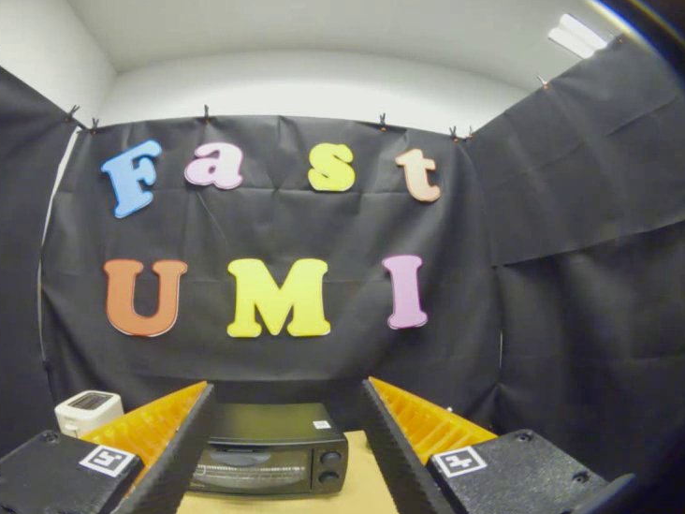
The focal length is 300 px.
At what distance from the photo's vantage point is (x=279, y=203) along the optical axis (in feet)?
3.874

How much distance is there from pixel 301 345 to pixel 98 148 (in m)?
1.458

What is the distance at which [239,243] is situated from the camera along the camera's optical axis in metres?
1.095

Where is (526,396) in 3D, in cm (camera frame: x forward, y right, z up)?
(94.2, 80.6, -64.1)

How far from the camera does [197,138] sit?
3.929 ft

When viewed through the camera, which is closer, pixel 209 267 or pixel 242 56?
pixel 209 267

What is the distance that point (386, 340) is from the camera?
1110 millimetres

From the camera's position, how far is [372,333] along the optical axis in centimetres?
110.2

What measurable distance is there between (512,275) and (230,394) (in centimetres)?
125.5

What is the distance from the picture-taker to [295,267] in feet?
3.686

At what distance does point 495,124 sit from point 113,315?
1.958m

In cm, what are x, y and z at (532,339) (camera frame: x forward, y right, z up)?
(100.7, 80.2, -36.8)

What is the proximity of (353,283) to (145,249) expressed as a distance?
0.830 m

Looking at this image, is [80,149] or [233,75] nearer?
[80,149]

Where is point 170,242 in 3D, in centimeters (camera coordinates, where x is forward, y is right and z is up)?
(102.5, -65.5, 7.1)

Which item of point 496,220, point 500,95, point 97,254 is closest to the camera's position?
point 97,254

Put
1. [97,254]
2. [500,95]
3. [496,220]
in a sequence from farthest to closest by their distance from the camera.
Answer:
[500,95], [496,220], [97,254]

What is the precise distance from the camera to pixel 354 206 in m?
1.256

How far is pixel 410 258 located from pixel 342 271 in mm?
292

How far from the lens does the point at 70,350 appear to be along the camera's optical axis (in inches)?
28.71

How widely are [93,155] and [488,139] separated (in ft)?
6.506

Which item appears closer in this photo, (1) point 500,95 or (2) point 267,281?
(2) point 267,281

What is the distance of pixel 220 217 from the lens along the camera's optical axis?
3.636 feet
